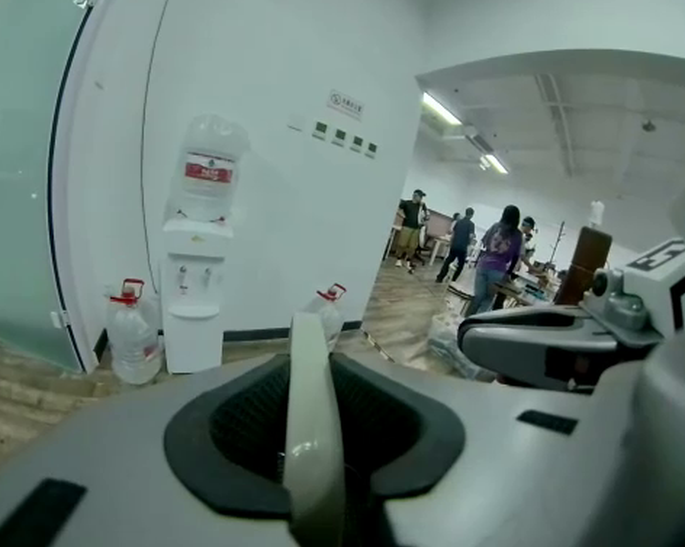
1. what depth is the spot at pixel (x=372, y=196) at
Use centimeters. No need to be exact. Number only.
143
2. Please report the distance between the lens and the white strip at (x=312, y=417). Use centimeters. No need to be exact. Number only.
9
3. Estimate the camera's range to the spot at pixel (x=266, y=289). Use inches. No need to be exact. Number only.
51
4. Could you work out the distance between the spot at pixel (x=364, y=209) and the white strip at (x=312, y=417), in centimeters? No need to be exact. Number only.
145
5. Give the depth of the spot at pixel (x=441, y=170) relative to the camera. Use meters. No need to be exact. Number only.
4.88
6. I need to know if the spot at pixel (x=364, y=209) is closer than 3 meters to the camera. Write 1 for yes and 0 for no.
1
